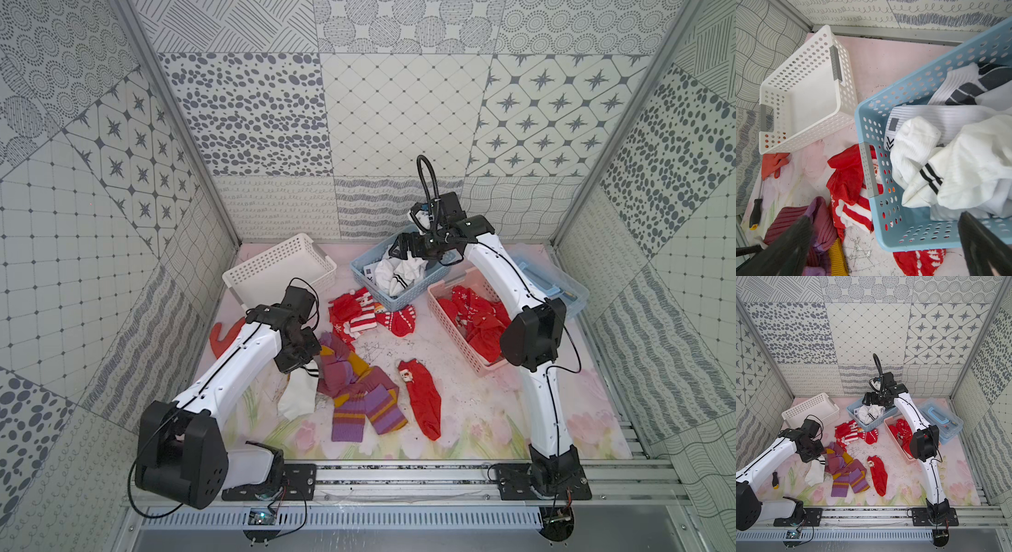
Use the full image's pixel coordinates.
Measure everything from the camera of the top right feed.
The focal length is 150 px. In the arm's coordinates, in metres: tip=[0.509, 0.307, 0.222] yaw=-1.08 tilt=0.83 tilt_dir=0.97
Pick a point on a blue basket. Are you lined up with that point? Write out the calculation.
Blue basket: at (915, 239)
Where the gripper would land if lowered straight down: (926, 199)
Offset right in the image ≈ -0.017 m
Offset up in the image ≈ -0.047 m
Image right, in the arm's axes = (cos(yaw), sin(yaw)) = (cos(-1.08), sin(-1.08)) = (0.471, -0.882)
Image up, in the arm's axes = (-sin(yaw), cos(yaw)) = (0.882, 0.471)
Move = offset right * image right + offset up * image up = -0.017 * (0.471, -0.882) + (-0.047) * (0.882, 0.471) = (-0.049, -0.007) m
Target = tip + move = (0.509, 0.307) + (-0.049, -0.007) = (0.460, 0.300) m
Distance to move = sqrt((-0.049)^2 + (-0.007)^2) = 0.049 m
Lined up (within 0.02 m)? 0.049 >= 0.02, so no
